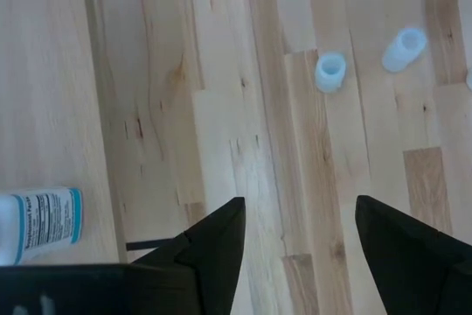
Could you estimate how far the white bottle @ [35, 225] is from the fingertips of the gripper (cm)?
20.5cm
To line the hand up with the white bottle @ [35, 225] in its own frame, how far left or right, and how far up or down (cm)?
left by 18.2cm and down by 5.7cm
